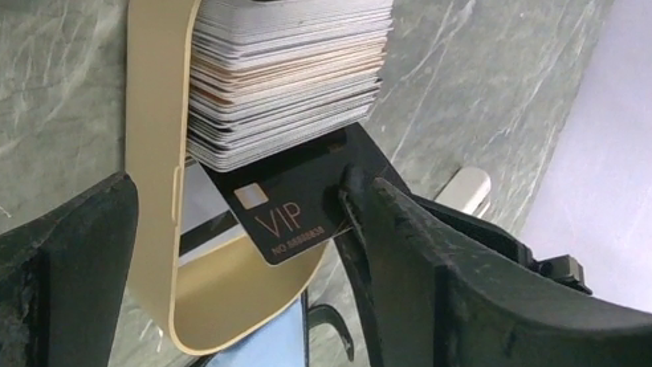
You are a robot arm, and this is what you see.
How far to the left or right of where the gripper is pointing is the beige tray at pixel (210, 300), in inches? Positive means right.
-1.0

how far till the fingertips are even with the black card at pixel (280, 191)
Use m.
0.031

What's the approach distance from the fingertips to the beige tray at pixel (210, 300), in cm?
2.8

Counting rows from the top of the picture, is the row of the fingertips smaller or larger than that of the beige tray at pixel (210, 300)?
smaller

